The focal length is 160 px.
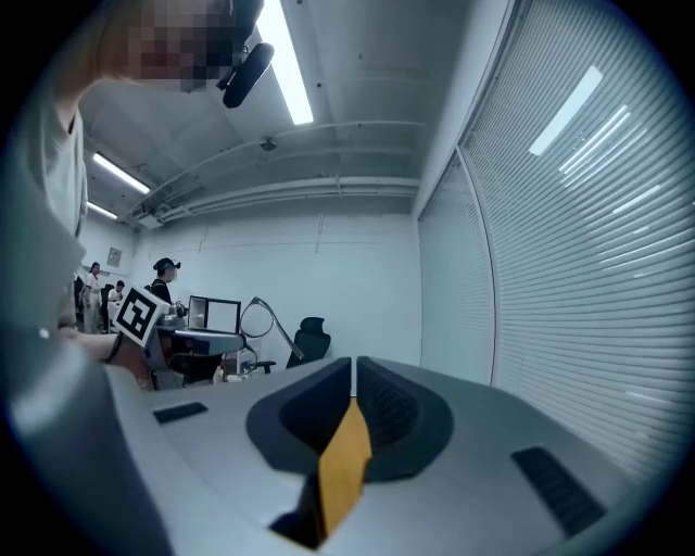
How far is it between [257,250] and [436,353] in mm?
2677

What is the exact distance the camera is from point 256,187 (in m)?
1.906

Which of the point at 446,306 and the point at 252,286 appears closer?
the point at 446,306

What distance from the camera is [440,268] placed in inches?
51.85

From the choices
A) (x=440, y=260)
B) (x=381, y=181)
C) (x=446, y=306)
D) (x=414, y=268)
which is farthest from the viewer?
(x=414, y=268)

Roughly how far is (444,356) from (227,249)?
3324 mm

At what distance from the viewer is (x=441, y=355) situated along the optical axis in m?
1.159

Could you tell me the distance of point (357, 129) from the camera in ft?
6.076

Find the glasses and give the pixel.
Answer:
(258, 318)

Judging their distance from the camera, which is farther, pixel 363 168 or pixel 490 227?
pixel 363 168

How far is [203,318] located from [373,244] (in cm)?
229.2

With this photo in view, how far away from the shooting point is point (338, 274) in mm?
2141

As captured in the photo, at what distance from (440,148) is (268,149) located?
170.1 centimetres

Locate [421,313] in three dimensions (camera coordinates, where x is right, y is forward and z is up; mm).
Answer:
(774, 1737, -428)

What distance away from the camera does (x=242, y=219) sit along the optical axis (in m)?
2.504

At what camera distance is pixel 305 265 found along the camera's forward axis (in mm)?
2208

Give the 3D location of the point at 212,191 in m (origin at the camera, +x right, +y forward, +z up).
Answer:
(-2.750, 2.410, 1.637)

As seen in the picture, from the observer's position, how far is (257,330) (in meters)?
2.068
